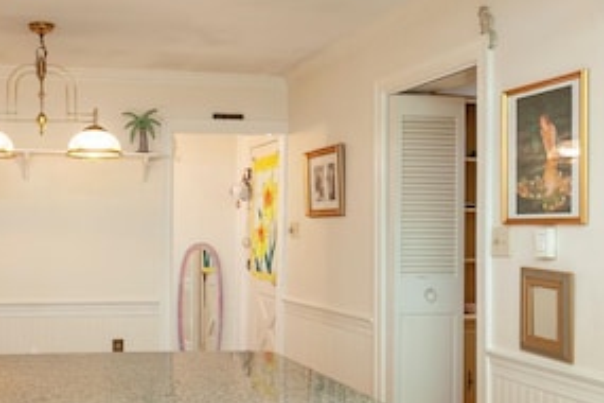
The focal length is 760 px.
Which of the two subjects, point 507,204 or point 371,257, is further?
point 371,257

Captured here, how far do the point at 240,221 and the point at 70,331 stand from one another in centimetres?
225

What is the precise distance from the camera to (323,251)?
482 centimetres

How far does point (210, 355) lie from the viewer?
2.41 metres

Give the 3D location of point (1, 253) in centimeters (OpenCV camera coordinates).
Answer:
(-194, 33, 468)

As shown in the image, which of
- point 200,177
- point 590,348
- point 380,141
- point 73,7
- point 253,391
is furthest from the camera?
point 200,177

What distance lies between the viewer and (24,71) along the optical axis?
185 inches

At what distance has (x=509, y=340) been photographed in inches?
127

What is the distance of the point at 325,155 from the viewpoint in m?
4.76

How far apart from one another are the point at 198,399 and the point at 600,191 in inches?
65.6

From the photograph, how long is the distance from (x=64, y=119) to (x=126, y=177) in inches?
21.7

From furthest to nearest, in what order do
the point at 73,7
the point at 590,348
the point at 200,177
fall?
the point at 200,177 > the point at 73,7 > the point at 590,348

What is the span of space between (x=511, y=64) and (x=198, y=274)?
4033 mm

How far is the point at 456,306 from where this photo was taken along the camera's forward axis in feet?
14.4

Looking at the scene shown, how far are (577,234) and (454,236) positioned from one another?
146 cm

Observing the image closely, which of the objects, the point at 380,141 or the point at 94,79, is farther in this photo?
the point at 94,79

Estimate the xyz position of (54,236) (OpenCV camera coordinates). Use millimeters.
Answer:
(-1625, 226, 4817)

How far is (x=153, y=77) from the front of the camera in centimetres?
503

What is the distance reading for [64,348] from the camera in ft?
15.7

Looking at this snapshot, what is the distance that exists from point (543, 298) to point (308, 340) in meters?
2.21

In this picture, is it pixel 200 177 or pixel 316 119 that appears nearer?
pixel 316 119

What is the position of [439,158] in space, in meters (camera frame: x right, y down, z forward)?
(0.72, -0.23, 4.30)

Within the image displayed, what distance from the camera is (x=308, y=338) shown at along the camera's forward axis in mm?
4988
